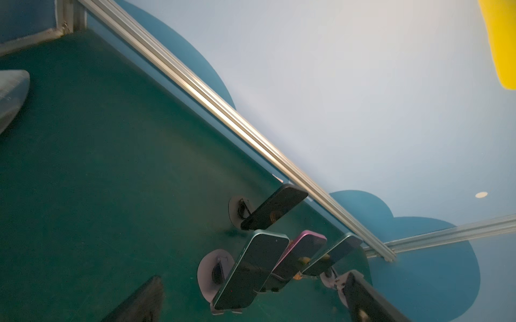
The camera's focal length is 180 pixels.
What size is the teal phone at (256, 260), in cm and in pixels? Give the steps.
Real span ≈ 14.1 cm
Endpoints: (227, 309), (274, 233)
Span in pixels = √((274 - 227)² + (309 - 233)²) = 89 px
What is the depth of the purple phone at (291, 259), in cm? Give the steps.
Real span ≈ 14.2 cm
Endpoints: (264, 290), (317, 233)
Span in pixels = √((317 - 264)² + (290 - 233)²) = 78 px
Distance = focal length × real span / span in pixels = 180 × 14.2 / 78 = 32.8 cm
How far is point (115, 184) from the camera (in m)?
0.290
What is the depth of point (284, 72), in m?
0.385
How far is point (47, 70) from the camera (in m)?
0.295
